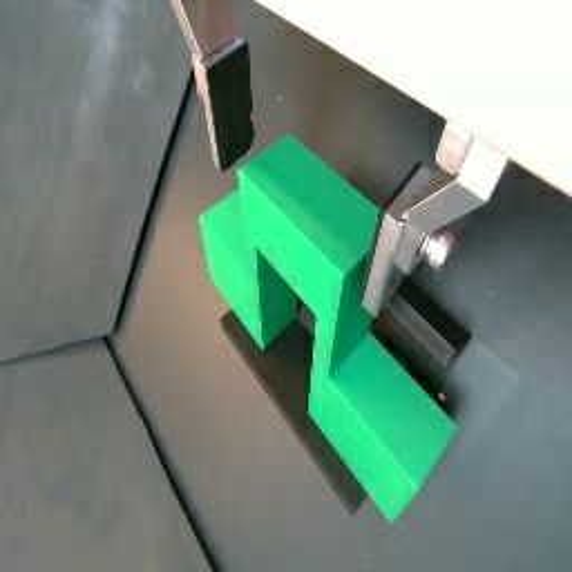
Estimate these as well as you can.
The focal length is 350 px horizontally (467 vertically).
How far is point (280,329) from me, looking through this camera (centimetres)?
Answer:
22.5 cm
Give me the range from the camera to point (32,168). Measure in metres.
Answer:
0.316 m
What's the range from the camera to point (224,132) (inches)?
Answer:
6.0 in
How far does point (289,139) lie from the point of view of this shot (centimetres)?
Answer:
15.8 cm
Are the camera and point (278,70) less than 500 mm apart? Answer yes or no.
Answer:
Yes
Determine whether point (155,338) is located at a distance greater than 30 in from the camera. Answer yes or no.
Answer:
No
